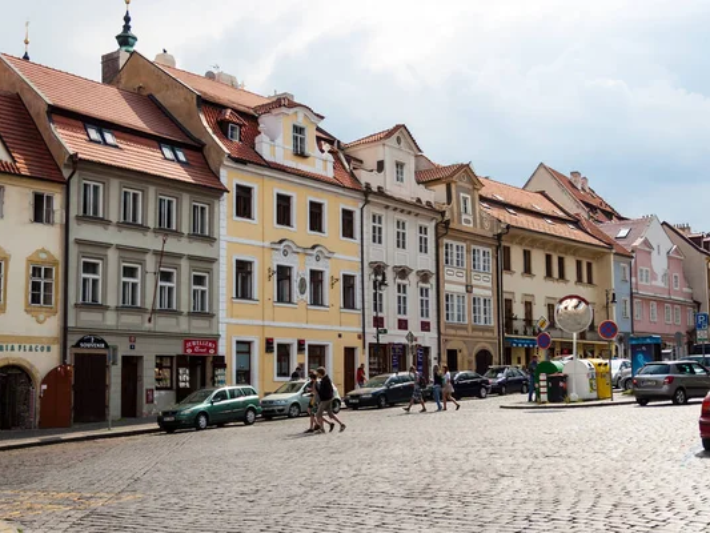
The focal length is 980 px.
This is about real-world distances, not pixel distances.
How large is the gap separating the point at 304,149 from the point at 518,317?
1904cm

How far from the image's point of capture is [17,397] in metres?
31.8

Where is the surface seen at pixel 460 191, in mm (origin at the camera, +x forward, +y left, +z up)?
(53250, -5705, 4080)

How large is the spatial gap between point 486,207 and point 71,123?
91.8ft

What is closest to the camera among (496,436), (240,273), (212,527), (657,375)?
(212,527)

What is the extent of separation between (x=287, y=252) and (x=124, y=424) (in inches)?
469

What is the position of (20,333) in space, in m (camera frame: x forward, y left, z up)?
(31.47, 10.65, -2.14)

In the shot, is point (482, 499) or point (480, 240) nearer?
point (482, 499)

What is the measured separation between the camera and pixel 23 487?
1586cm

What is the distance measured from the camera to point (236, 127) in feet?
135

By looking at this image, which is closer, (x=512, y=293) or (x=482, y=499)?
(x=482, y=499)

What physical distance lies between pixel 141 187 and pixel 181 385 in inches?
296

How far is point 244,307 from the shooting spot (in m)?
39.4

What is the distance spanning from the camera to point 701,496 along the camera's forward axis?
1188 cm

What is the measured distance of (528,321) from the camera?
5717 centimetres

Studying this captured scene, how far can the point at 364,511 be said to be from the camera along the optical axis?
37.4 feet

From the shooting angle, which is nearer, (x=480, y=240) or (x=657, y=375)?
(x=657, y=375)

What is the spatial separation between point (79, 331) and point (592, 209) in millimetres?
52455

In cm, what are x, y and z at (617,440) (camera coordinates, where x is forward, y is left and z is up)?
(1938, -519, -344)

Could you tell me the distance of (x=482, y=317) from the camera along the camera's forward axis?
53.5 m

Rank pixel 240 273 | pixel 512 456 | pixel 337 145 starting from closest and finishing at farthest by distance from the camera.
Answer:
1. pixel 512 456
2. pixel 240 273
3. pixel 337 145

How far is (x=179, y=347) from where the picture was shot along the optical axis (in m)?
36.5

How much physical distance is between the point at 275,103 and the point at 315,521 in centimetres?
3404
